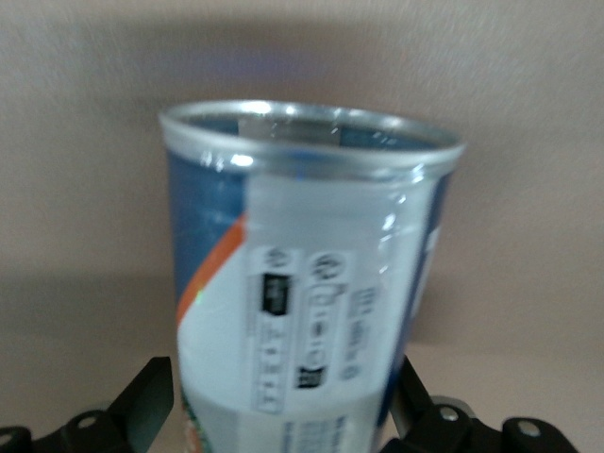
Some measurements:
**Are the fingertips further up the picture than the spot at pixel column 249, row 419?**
Yes.

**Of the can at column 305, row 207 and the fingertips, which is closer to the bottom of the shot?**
The fingertips are closer to the bottom edge than the can at column 305, row 207.

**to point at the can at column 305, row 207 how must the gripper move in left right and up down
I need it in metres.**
0.01 metres right and 0.07 metres up, then it's aligned.

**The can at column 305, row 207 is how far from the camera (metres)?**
Roughly 0.08 metres from the viewpoint.

